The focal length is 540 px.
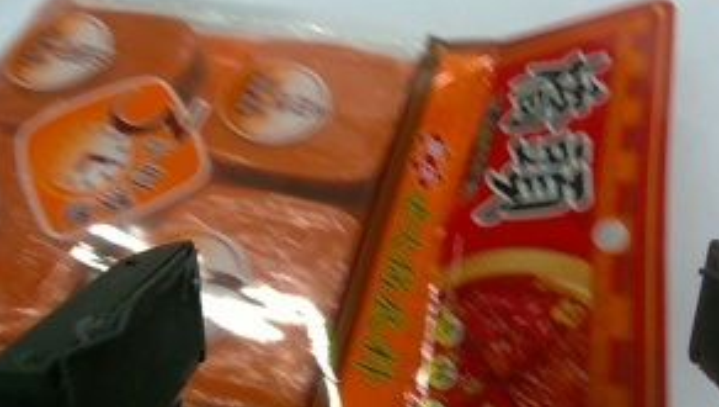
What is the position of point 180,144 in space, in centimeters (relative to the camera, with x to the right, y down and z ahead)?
(-6.4, -2.1, 20.1)

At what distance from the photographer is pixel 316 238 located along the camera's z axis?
0.18 meters

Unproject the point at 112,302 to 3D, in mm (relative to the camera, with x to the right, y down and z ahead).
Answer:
(-32, 13, 72)

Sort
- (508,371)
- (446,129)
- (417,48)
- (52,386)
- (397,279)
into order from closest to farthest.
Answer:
(52,386) < (508,371) < (397,279) < (446,129) < (417,48)

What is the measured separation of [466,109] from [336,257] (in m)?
0.08

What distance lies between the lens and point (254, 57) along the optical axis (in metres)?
0.22

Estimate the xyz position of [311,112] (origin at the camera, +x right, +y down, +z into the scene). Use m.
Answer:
(-0.018, -0.034, 0.207)

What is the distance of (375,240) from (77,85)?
0.447 feet

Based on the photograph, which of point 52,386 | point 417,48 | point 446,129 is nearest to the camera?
point 52,386

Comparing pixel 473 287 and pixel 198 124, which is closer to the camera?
pixel 473 287

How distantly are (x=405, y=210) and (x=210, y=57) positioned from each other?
106mm

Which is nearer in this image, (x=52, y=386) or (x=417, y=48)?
(x=52, y=386)

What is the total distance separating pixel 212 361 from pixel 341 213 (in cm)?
6.1

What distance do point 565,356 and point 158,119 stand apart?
16.4 centimetres

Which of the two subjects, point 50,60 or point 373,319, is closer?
point 373,319

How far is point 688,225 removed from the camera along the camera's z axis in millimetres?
172

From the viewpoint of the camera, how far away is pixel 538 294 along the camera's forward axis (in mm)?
155

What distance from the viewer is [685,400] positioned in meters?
0.15

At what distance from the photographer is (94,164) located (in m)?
0.20

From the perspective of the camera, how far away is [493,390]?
14.4cm

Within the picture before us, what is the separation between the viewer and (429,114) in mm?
203

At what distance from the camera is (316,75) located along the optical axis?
21.8 cm

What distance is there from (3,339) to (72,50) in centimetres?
12.2
